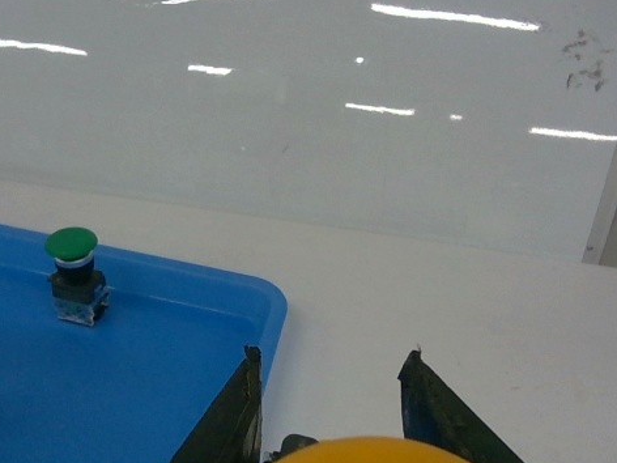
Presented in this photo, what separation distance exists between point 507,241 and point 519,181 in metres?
0.069

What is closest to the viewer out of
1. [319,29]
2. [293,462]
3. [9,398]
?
[293,462]

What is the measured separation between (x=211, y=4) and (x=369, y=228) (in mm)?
295

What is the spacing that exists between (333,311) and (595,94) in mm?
363

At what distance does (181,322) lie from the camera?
0.432 m

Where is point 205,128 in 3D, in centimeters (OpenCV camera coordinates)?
(-11.5, -11.4, 59.2)

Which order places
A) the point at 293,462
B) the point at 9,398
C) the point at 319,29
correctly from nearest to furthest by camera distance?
1. the point at 293,462
2. the point at 9,398
3. the point at 319,29

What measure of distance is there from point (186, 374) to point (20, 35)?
0.435 m

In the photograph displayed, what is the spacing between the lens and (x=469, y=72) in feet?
1.865

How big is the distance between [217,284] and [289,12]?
300 millimetres

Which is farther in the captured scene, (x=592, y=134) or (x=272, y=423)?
(x=592, y=134)

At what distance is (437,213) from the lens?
608 millimetres

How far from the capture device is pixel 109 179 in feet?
2.010

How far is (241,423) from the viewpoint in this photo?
0.250 feet

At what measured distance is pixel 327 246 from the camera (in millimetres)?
565

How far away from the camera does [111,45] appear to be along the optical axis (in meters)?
0.572

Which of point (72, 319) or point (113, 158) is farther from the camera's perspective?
point (113, 158)

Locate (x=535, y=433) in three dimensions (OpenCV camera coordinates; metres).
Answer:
(0.167, 0.150, 0.392)

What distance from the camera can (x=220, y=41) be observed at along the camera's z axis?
0.567m

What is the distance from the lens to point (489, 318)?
19.53 inches

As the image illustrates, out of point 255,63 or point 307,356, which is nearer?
point 307,356

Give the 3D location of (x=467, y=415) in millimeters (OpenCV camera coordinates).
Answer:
(25, 29, 82)

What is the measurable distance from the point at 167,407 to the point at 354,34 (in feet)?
1.347
